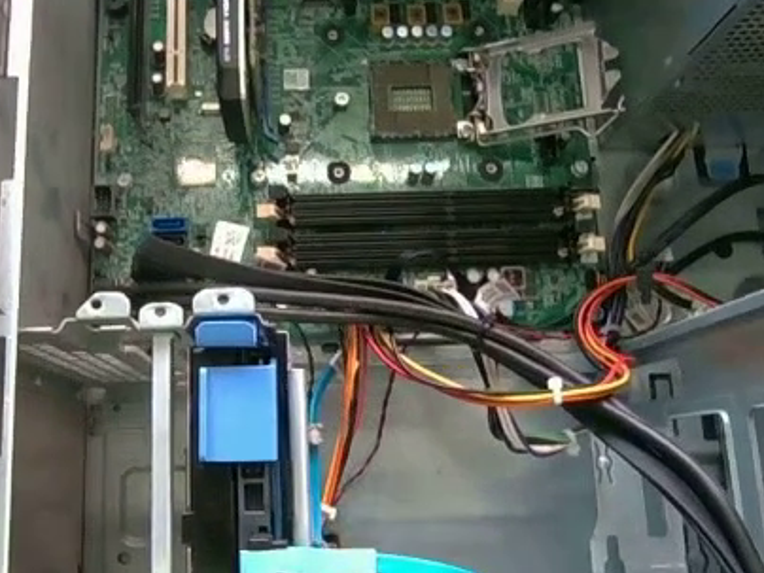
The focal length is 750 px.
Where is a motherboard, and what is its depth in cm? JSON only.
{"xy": [398, 110], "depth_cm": 37.4}
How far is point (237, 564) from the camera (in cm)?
20.3
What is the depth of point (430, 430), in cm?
36.3
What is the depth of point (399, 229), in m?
0.36
